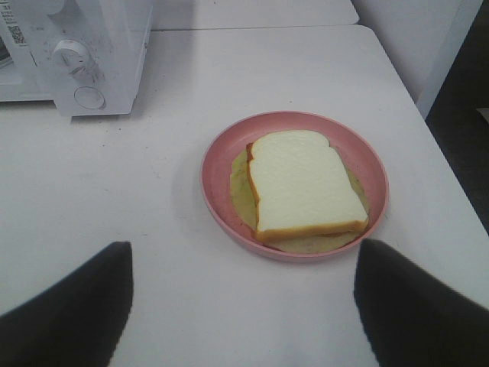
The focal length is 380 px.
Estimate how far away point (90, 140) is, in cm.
50.1
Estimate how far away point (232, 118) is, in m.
0.53
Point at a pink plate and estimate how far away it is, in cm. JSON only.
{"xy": [359, 156], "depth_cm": 45.7}
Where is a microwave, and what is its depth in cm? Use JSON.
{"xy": [73, 53], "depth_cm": 42.5}
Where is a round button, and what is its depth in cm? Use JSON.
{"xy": [89, 97], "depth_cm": 48.8}
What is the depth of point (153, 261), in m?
0.38
